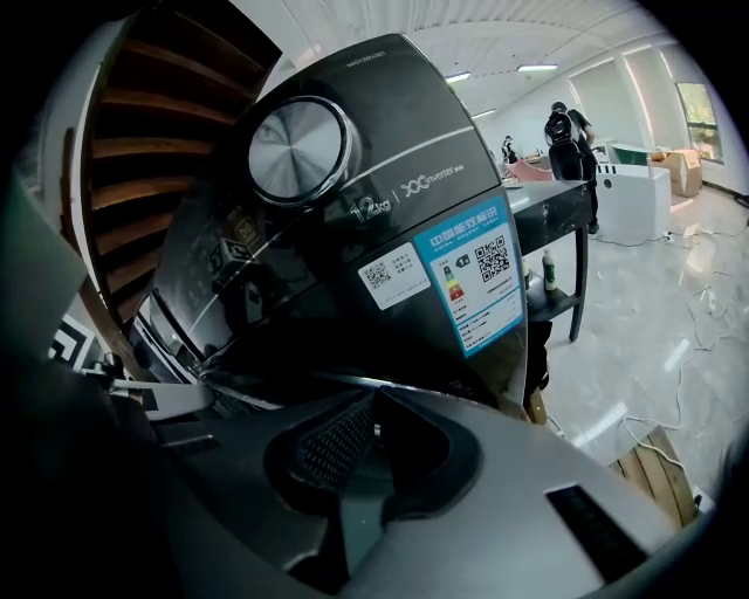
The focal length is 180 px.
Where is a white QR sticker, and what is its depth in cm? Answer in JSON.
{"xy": [393, 279], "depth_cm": 11.5}
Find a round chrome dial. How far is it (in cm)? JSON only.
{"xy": [297, 150], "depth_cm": 7.0}
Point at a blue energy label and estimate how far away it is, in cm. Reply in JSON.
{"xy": [474, 286], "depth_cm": 11.6}
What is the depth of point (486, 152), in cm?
7.9
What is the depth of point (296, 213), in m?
0.098
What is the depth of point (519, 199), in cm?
47.8
